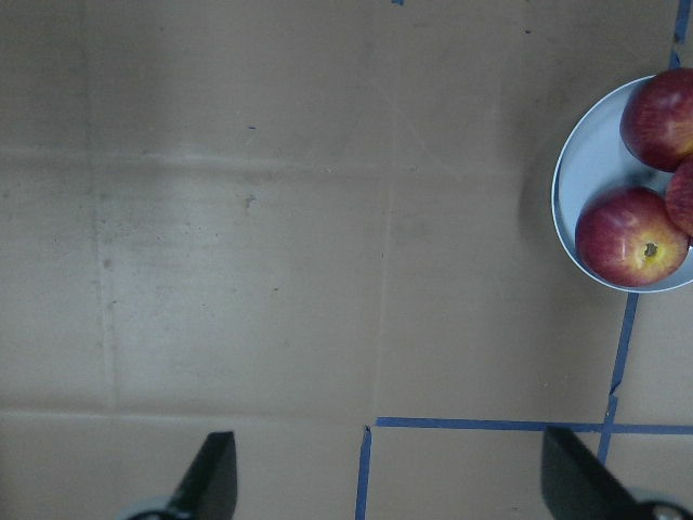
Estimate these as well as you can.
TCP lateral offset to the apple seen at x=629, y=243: Right 201 millimeters.
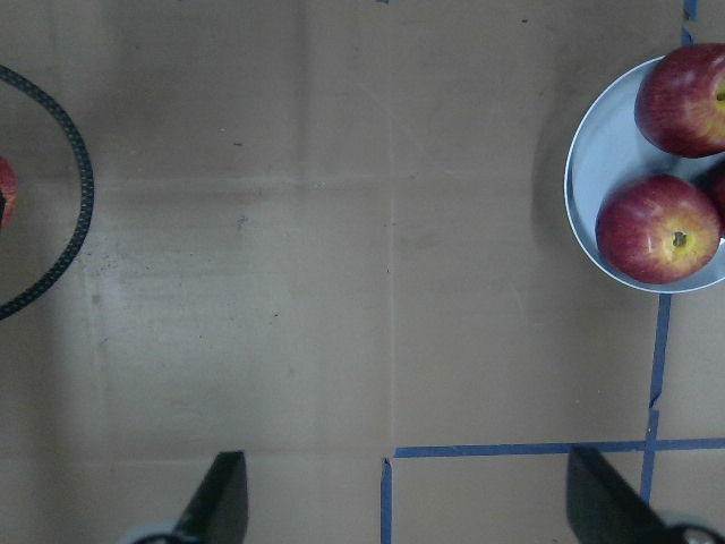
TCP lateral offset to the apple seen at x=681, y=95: Right 197 millimeters.
